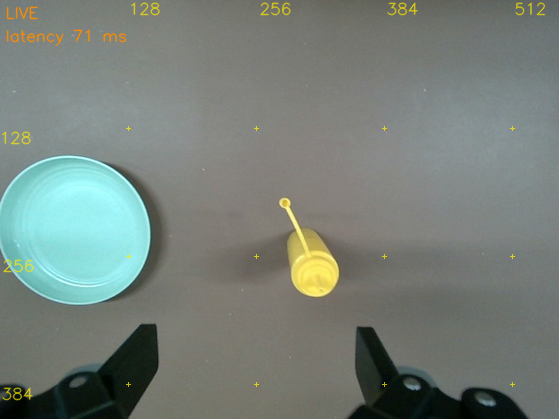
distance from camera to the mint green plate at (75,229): 460 millimetres
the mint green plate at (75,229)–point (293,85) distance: 355 millimetres
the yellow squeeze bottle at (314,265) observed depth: 324 millimetres
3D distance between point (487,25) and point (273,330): 508 millimetres
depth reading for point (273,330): 486 millimetres
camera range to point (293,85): 447 millimetres
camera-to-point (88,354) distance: 485 millimetres
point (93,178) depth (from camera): 449 millimetres
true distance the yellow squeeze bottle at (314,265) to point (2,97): 464 millimetres
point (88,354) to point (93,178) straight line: 256 millimetres
